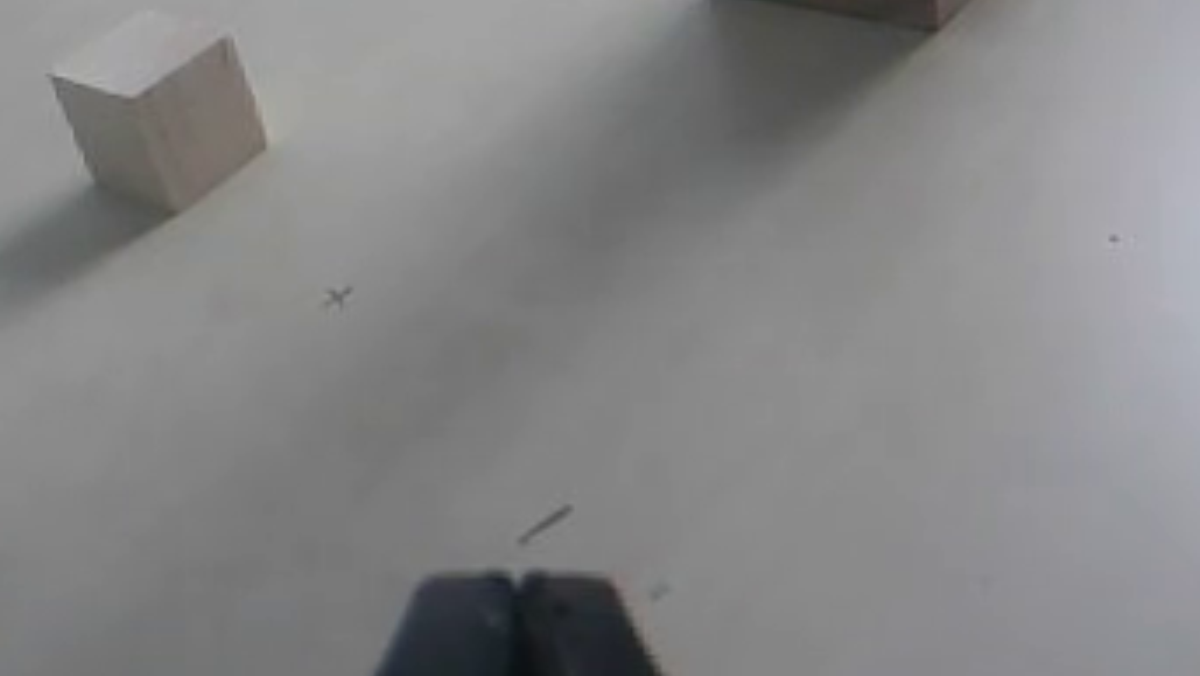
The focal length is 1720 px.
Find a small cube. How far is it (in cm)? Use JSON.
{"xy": [162, 110], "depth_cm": 46.3}
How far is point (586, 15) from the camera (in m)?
0.51
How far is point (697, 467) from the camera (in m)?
0.35
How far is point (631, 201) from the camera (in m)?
0.43
